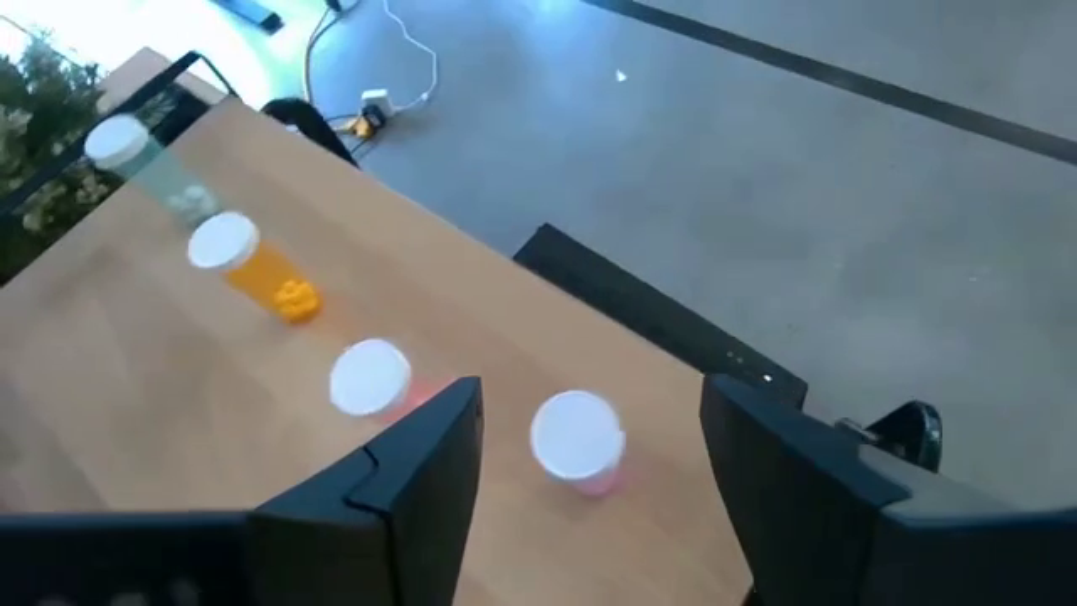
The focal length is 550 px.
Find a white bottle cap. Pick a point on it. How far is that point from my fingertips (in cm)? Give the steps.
Where the fingertips would meet: pixel (602, 396), depth ≈ 10.9 cm
White bottle cap: pixel (118, 137), depth ≈ 25.4 cm
Forward = object depth − fingertip depth = 25.4 − 10.9 = 14.5 cm
Right of the fingertips ≈ -21.3 cm
Down from the fingertips ≈ -9.7 cm
Total distance = √(forward² + right² + down²) = √(14.5² + (-21.3)² + (-9.7)²) = 27.5 cm
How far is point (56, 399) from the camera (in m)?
0.267
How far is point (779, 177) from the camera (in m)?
1.415
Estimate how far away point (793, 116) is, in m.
1.495
